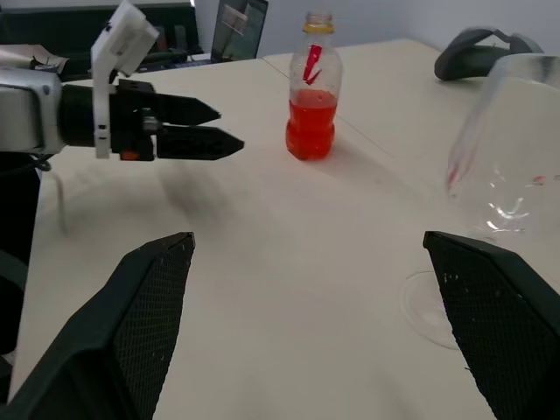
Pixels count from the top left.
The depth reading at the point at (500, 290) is 7.1 centimeters.
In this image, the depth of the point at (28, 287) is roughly 26.9 centimeters.
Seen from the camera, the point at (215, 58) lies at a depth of 103.2 centimeters.
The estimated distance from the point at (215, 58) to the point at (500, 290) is 109.8 centimeters.
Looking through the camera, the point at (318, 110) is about 36.3 centimeters away.
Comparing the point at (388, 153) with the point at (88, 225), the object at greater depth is the point at (388, 153).
